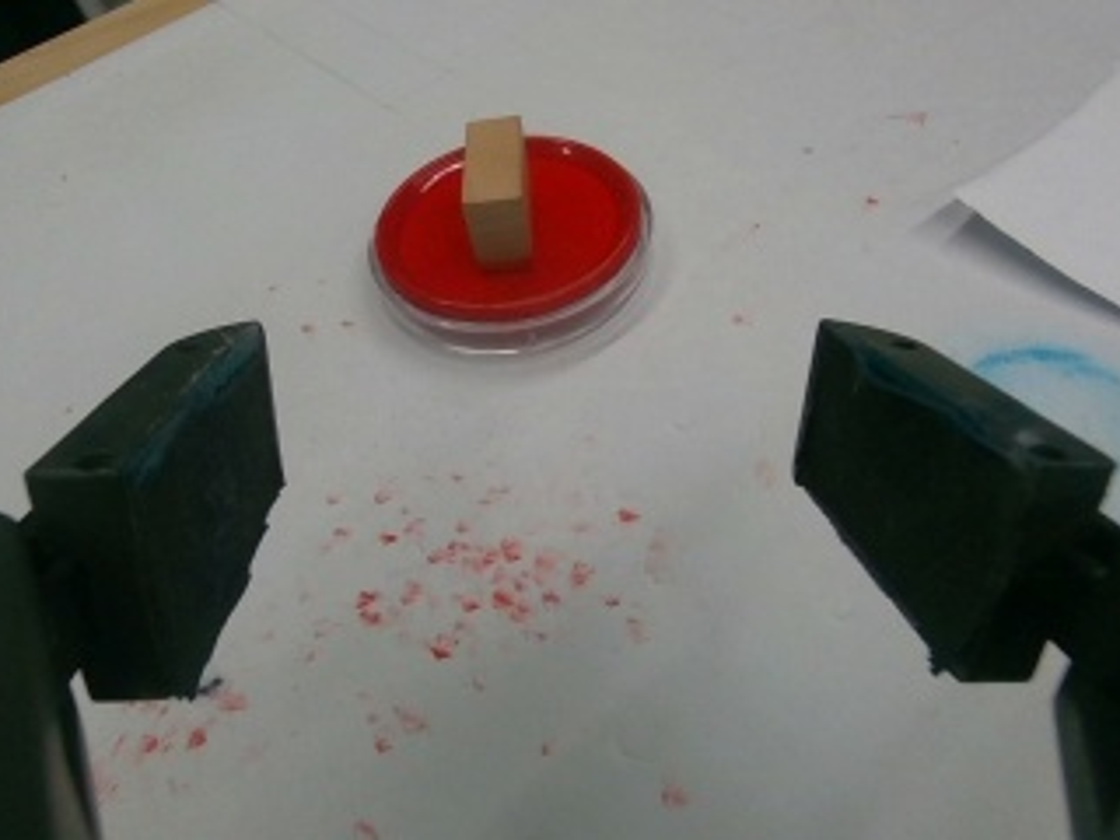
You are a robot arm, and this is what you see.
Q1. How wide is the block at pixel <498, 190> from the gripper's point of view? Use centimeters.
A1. 1.6

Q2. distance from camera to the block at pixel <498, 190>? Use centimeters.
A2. 18.6

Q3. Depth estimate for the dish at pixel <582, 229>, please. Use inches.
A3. 8.2

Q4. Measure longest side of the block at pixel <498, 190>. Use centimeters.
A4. 3.9

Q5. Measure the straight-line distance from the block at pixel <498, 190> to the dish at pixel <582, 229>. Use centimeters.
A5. 3.3

